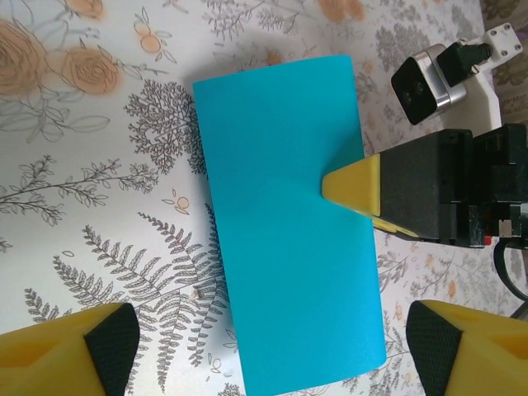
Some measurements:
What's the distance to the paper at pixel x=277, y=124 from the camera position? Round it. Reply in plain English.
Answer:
It's about 8 inches away.
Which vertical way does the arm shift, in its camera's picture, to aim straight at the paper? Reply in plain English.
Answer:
Camera frame says up.
